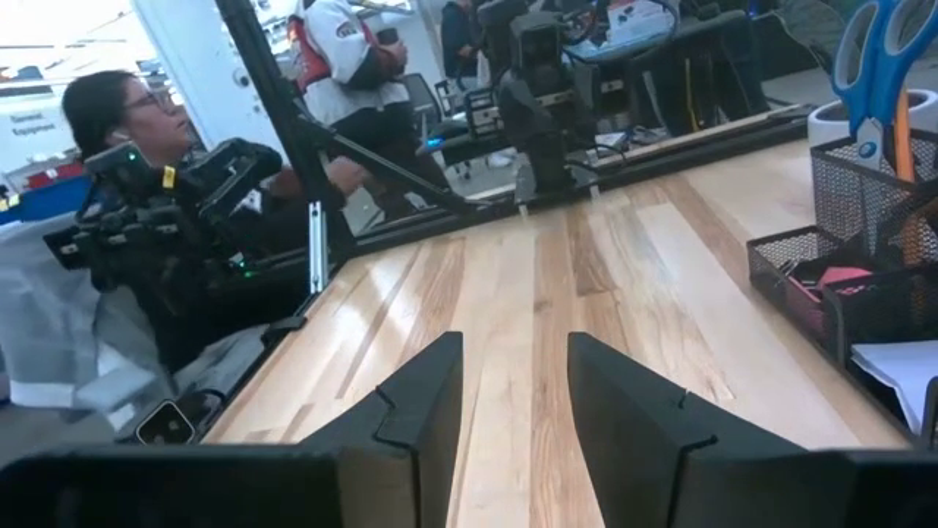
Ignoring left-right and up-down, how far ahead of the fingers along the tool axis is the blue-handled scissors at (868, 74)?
25.5 cm

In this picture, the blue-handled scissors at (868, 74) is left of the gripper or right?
right

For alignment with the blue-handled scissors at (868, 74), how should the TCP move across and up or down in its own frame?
right by 26.3 cm, then up by 6.5 cm

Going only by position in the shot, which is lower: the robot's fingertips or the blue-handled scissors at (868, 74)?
the robot's fingertips

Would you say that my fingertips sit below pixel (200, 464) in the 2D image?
no

